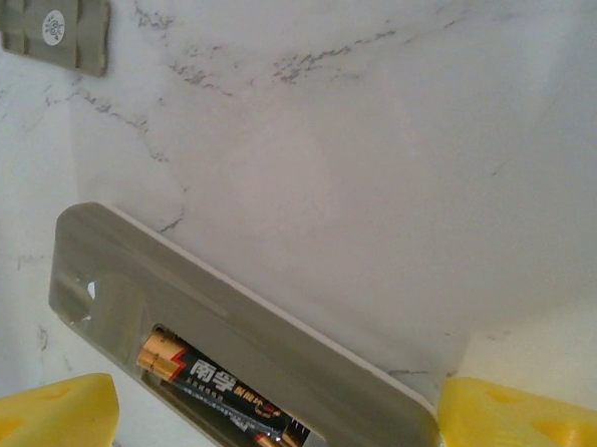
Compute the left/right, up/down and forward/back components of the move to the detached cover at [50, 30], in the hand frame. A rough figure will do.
Left: 8 cm, up: 8 cm and forward: 8 cm
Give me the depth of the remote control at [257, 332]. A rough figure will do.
About 10 cm
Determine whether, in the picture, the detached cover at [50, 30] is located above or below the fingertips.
Above
